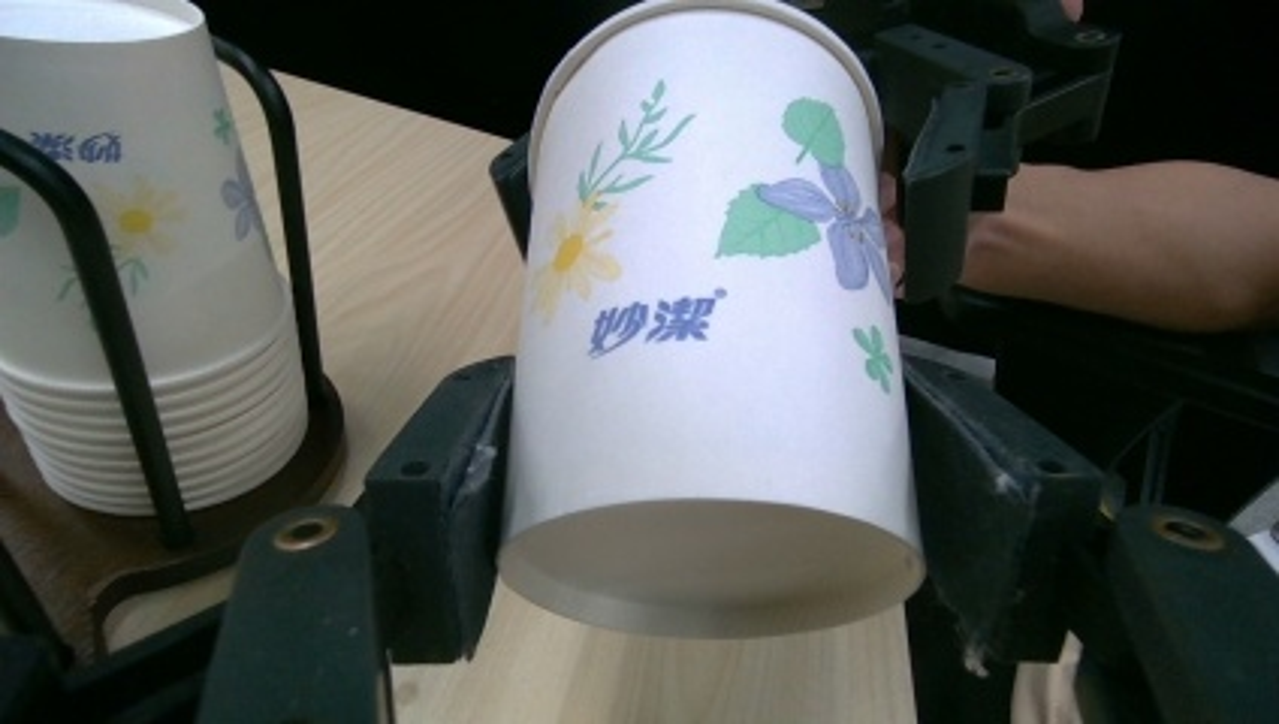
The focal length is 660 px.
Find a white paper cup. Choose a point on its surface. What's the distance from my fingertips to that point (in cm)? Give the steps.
Where the fingertips would meet: pixel (696, 405), depth ≈ 11.4 cm
White paper cup: pixel (713, 490), depth ≈ 5.9 cm
Ahead = object depth - fingertip depth = 5.9 - 11.4 = -5.5 cm
Right of the fingertips ≈ -0.3 cm
Down from the fingertips ≈ 0.4 cm
Straight-line distance = sqrt(ahead^2 + right^2 + down^2) = sqrt((-5.5)^2 + (-0.3)^2 + 0.4^2) = 5.5 cm
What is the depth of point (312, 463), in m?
0.218
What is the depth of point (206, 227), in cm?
15.8
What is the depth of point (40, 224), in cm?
13.7
